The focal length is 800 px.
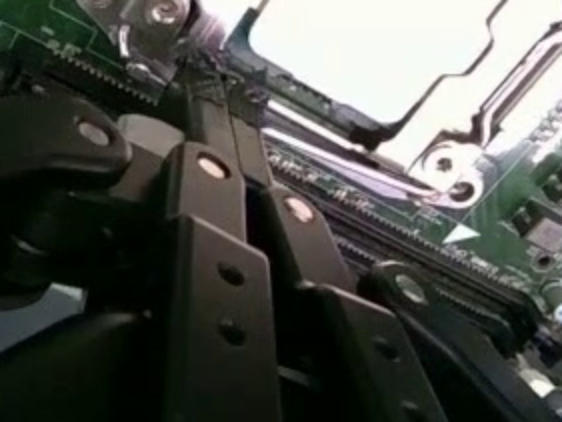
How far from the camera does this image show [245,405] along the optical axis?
75 mm

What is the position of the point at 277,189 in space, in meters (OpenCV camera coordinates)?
(-0.001, -0.004, 0.128)

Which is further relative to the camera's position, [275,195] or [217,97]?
[217,97]

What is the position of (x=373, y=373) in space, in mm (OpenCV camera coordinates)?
(10, 18, 90)

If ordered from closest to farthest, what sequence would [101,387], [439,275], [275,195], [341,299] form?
[101,387] → [341,299] → [275,195] → [439,275]

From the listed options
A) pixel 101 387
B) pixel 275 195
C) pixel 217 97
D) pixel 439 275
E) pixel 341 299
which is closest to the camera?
pixel 101 387

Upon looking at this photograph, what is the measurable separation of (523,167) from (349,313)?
10.3 cm

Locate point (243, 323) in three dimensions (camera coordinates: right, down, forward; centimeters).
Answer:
(-0.4, 1.2, 8.6)

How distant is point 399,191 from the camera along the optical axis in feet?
0.609

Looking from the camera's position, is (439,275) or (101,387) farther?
(439,275)

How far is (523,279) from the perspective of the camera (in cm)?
20.8

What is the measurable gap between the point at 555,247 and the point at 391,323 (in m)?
0.102

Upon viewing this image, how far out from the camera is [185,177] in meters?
0.111

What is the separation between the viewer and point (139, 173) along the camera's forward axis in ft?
0.378

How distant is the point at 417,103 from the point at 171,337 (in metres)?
0.104

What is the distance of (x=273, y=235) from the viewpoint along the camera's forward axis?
0.383ft

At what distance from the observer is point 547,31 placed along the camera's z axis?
16.8cm

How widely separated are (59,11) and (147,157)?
5.1 cm

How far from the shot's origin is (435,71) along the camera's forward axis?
16.5 cm

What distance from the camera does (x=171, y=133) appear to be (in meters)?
0.135

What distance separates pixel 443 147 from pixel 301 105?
0.032 metres

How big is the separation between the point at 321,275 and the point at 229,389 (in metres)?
0.038
